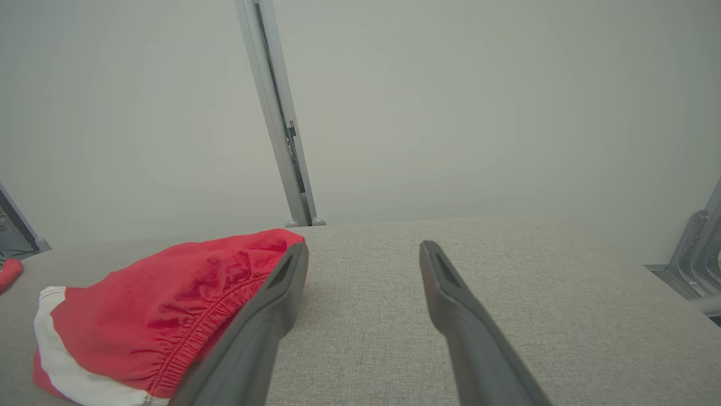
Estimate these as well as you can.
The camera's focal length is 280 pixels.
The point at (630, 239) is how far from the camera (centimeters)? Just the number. 66.6
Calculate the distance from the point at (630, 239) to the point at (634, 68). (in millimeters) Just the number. 401
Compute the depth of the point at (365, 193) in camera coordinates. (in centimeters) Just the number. 72.3
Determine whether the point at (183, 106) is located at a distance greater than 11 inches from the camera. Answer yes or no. Yes
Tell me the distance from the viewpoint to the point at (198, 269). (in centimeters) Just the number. 22.5
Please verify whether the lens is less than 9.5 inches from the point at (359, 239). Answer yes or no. No
